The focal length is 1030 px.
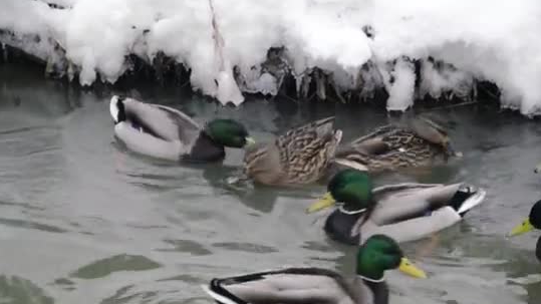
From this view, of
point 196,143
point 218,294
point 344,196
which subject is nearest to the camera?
point 218,294

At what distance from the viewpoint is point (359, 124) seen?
27.1 ft

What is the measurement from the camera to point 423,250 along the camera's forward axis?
6.39 m

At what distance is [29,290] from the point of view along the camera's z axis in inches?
225

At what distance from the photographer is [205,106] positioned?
8.66m

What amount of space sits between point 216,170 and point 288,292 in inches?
104

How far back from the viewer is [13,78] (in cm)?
926

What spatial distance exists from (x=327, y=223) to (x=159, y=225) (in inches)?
42.2

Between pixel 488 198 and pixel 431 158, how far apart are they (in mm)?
730

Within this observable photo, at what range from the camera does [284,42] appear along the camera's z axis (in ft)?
27.3

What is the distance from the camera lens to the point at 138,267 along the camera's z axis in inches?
236

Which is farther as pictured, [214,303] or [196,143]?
[196,143]

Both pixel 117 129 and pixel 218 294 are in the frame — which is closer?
pixel 218 294

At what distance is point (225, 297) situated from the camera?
205 inches

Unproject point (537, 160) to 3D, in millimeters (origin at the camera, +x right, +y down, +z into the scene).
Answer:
(1970, 59, 7636)

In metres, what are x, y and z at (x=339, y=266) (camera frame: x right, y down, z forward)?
(0.41, 0.68, 6.19)

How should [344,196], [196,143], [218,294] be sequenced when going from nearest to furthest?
[218,294] → [344,196] → [196,143]

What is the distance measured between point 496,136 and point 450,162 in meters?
0.55

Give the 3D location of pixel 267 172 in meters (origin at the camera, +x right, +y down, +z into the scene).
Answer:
(-0.02, 0.14, 7.33)

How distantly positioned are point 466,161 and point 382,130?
652 mm

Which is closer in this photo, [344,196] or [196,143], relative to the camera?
[344,196]

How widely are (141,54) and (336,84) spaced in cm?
172

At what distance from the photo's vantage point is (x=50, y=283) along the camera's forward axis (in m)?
5.80
